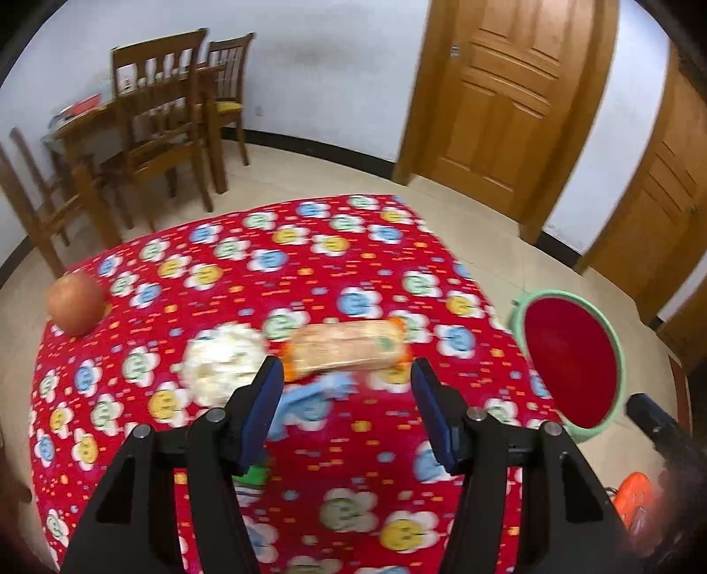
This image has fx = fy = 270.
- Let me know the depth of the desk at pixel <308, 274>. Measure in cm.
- 27.5 centimetres
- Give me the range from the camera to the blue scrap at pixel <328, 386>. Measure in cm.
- 18.4 centimetres
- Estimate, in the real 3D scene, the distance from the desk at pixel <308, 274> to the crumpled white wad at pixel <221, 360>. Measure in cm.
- 13.7 centimetres
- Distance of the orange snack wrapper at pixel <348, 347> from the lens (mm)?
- 202 millimetres
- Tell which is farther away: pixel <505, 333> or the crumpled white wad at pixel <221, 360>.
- Pixel <505, 333>
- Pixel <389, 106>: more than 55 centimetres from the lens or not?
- Yes
